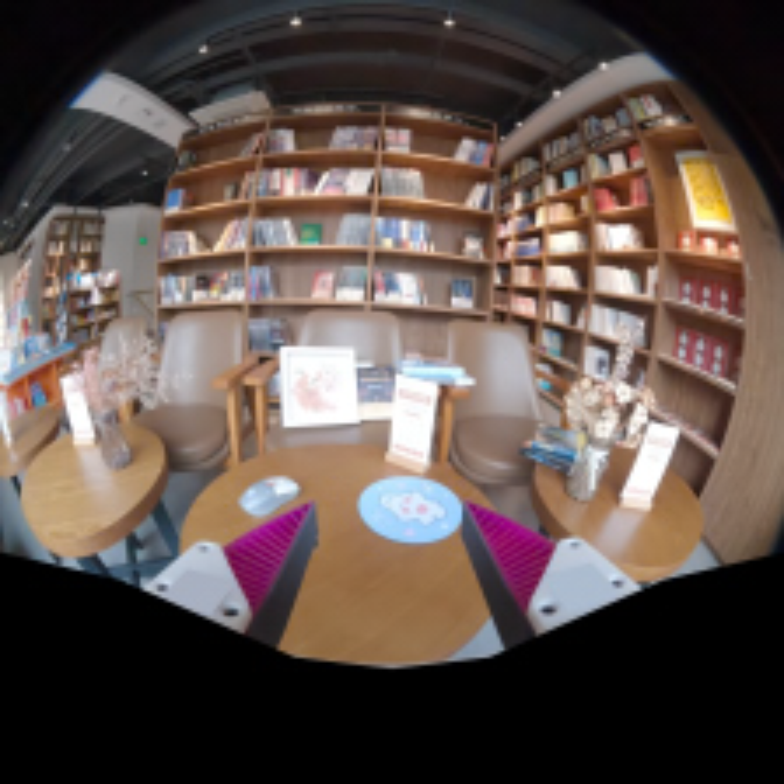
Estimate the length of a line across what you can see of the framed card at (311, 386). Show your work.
Actual span ≈ 27.1 cm
Endpoints: (281, 386), (355, 386)
Apparent span = 355 - 281 = 74 px
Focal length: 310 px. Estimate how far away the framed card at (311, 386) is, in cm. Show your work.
Depth = focal length * actual span / apparent span = 310 * 27.1 / 74 = 113.5 cm
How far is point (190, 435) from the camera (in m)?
0.887
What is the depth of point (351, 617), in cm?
32.0
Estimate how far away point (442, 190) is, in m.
2.014
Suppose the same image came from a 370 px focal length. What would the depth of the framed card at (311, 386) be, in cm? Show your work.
Depth = focal length * actual span / apparent span = 370 * 27.1 / 74 = 135.5 cm
